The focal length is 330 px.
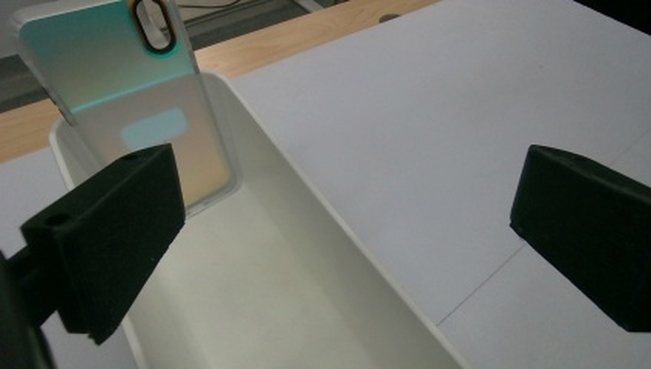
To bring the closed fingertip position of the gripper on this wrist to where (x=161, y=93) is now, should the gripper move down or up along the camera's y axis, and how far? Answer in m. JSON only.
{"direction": "up", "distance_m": 0.050}

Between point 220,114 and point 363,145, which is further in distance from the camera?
point 363,145

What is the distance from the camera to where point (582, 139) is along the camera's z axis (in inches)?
12.95

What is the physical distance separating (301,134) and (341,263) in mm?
162

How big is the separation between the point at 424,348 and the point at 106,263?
0.124 meters

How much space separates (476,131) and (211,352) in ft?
0.965

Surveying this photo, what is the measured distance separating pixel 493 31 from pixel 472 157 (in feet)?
0.782

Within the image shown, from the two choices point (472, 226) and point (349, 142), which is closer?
point (472, 226)

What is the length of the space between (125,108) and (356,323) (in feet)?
0.619

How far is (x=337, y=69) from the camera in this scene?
14.52 inches

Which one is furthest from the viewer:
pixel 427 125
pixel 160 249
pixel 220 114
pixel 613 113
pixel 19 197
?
pixel 613 113

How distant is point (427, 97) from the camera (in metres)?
0.351

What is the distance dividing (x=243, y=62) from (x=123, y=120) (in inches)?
9.03

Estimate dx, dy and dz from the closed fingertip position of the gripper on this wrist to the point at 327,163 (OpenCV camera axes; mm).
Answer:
(-3, -14, 183)

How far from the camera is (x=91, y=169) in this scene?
19.2 cm

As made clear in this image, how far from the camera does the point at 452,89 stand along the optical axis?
36.1 cm

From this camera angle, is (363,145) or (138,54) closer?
(138,54)

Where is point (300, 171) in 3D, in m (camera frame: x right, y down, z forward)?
(-0.013, -0.007, 0.165)

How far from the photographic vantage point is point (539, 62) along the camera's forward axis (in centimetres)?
40.2

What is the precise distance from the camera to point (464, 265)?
0.800 feet

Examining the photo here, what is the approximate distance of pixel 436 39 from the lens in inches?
16.48

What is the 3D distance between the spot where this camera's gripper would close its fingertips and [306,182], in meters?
0.056

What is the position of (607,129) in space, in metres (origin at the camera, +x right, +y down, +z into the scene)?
(0.289, -0.056, 0.339)

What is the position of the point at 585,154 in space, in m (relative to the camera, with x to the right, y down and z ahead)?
(0.249, -0.029, 0.317)

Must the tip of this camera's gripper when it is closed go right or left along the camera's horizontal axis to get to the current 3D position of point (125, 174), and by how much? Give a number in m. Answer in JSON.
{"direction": "left", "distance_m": 0.046}

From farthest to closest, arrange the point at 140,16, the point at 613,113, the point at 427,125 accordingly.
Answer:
1. the point at 613,113
2. the point at 427,125
3. the point at 140,16

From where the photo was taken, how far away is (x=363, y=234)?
0.253 m
